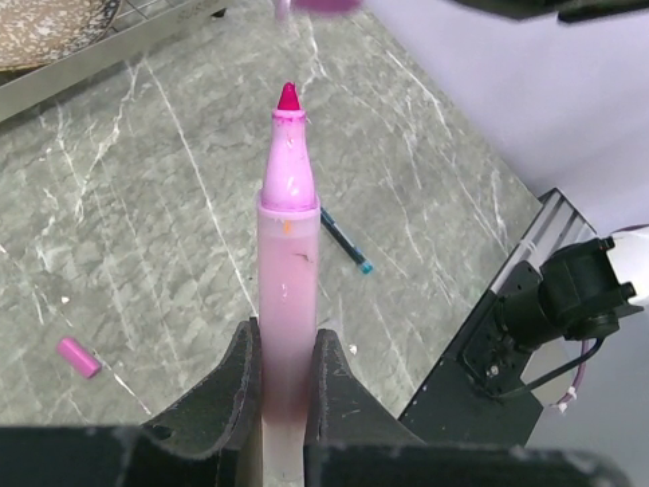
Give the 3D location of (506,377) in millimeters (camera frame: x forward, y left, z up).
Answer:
(545, -191, -141)

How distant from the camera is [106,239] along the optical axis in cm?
41.1

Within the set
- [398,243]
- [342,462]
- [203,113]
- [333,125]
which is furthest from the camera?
[333,125]

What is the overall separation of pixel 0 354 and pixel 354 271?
1.017 ft

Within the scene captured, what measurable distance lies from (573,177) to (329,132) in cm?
39.6

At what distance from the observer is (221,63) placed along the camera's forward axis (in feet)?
1.859

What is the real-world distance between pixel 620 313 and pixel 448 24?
18.93 inches

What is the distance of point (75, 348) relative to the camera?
1.164 ft

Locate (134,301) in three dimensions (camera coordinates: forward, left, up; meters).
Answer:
(0.398, 0.145, -0.044)

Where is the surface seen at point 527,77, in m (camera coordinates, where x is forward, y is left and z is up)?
(0.739, -0.280, 0.229)

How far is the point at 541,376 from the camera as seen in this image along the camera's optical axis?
1.892 feet

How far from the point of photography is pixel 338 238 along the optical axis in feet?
1.731

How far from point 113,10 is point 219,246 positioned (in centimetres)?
21.1

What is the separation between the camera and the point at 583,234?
77.5cm

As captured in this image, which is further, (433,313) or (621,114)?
(621,114)

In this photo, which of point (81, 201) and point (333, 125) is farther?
point (333, 125)

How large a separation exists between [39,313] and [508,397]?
44.1cm

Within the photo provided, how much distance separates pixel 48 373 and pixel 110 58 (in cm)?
25.4

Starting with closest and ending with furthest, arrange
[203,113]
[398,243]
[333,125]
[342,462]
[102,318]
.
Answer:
[342,462] < [102,318] < [203,113] < [398,243] < [333,125]

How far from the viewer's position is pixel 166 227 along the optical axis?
0.442m

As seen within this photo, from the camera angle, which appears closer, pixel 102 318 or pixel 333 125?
pixel 102 318

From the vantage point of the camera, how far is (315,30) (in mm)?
681

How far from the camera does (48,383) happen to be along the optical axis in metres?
0.342
